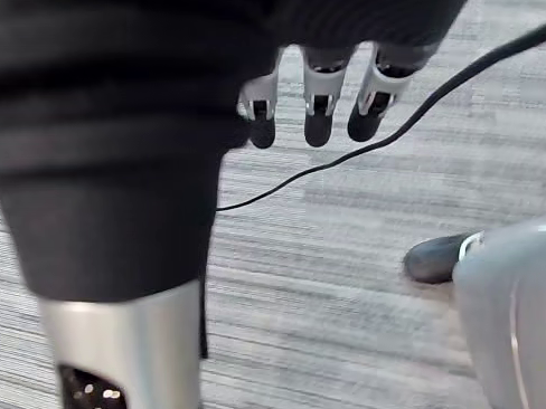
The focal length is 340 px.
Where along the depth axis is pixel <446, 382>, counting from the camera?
I'd estimate 53.5 cm.
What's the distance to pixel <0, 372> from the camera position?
About 68.2 cm.
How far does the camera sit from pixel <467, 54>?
Somewhere near 67.0 cm.
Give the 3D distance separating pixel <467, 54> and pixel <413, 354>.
56.3 cm
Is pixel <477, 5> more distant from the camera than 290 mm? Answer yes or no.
Yes.
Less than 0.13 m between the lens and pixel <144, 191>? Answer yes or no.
Yes.
